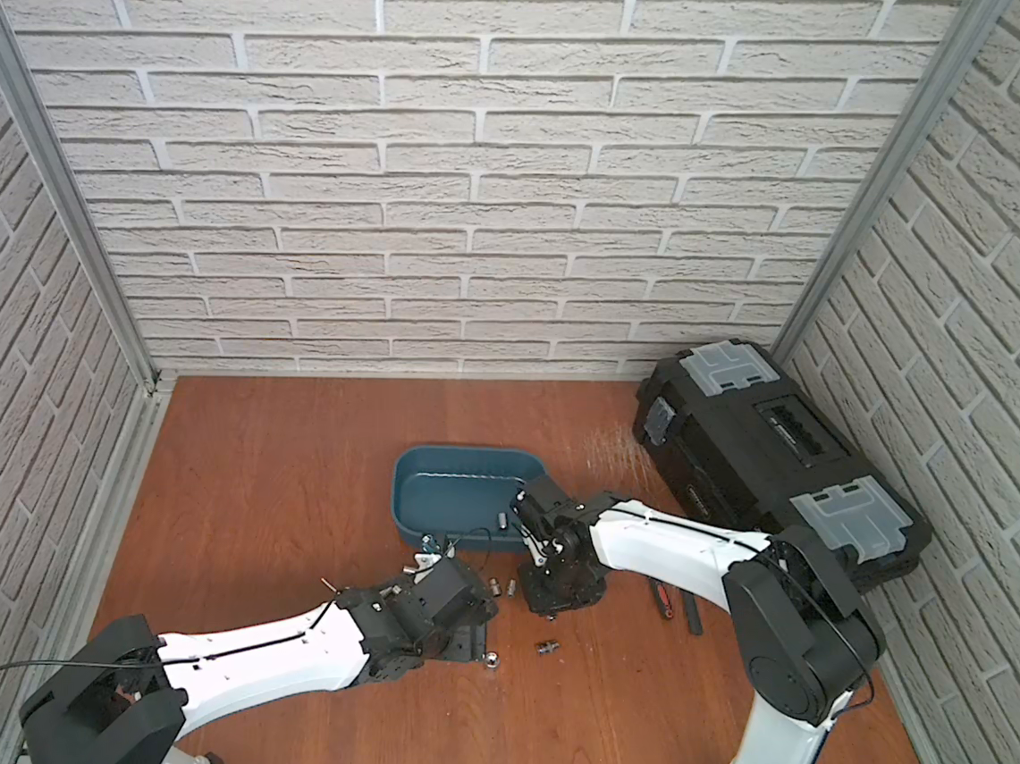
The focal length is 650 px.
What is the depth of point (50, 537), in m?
0.961
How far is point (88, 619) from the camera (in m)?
0.939
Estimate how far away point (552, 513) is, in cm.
76.8
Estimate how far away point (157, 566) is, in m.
0.977
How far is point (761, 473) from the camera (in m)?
0.890
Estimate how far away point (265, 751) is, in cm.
82.0
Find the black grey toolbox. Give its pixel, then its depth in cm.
(720, 421), 95.4 cm
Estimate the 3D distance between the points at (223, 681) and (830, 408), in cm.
104.7
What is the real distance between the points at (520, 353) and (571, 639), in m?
0.549
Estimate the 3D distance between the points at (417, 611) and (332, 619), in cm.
10.1
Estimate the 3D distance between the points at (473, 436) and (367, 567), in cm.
31.4
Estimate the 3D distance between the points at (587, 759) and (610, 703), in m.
0.079
